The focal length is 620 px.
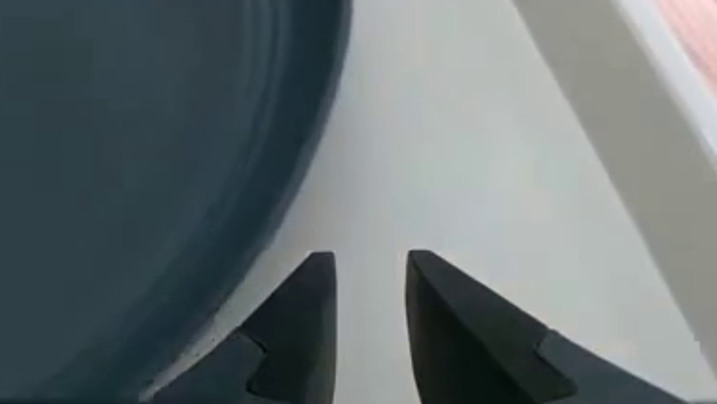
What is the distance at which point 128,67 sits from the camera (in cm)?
15.4

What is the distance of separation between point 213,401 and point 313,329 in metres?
0.020

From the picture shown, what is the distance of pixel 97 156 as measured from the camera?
14.8 centimetres

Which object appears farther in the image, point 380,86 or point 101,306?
point 380,86

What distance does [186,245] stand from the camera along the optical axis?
0.143m

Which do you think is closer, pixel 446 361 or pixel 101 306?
pixel 446 361

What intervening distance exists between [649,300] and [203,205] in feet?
0.361

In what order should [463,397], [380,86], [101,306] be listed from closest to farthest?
[463,397]
[101,306]
[380,86]

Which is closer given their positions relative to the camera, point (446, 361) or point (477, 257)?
point (446, 361)

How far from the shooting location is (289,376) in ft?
0.207

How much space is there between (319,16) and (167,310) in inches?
3.30

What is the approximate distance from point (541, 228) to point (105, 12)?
12.7 centimetres

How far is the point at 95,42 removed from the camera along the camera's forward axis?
155 mm

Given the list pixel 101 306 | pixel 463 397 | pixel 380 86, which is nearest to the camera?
pixel 463 397

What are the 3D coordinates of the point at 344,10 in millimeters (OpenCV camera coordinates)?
(-4, -50, 159)

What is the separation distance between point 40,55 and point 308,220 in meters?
0.083

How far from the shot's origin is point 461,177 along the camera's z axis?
0.529 feet

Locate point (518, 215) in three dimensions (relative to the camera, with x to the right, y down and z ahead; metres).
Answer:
(0.040, 0.003, 0.159)

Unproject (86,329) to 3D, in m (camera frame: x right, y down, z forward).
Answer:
(-0.062, 0.029, 0.136)

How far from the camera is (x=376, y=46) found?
0.173m

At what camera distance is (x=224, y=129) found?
15.1 cm

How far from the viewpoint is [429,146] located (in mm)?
163

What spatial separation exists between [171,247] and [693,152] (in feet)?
0.413
